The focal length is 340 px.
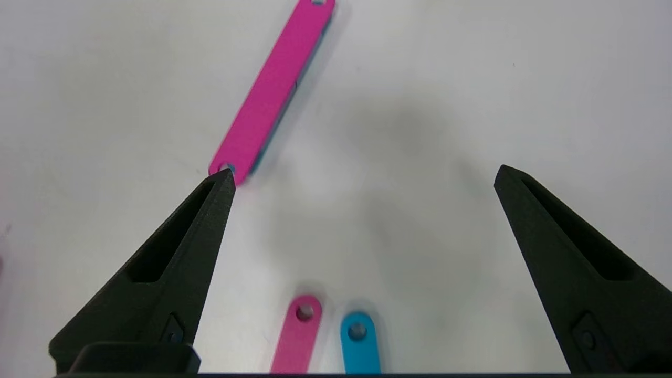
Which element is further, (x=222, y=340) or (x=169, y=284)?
(x=222, y=340)

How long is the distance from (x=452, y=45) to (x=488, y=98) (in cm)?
3.9

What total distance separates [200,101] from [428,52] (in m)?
0.138

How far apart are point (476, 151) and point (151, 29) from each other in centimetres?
20.6

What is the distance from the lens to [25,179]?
0.188 m

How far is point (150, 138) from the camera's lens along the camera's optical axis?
193 millimetres

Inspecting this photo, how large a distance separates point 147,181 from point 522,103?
8.67 inches

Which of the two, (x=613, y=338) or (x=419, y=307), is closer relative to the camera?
(x=613, y=338)

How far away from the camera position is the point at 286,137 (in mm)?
194

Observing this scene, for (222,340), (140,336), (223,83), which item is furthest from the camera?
(223,83)

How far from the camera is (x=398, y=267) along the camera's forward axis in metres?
0.184

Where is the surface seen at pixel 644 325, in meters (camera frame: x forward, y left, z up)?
(0.067, -0.060, -0.026)

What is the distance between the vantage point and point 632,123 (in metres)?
0.200

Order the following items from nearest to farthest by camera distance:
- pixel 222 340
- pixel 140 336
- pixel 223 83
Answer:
pixel 140 336, pixel 222 340, pixel 223 83

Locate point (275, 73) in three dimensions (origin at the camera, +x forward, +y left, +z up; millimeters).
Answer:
(187, 35, 66)

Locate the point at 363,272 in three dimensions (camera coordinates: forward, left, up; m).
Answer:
(0.183, -0.013, -0.042)

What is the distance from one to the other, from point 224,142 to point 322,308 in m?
0.101

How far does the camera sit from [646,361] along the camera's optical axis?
0.065 metres

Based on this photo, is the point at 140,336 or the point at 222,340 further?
the point at 222,340

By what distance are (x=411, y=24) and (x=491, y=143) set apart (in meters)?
0.087

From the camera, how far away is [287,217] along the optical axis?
0.187 m

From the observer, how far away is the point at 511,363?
17.6 centimetres

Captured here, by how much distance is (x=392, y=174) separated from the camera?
192mm
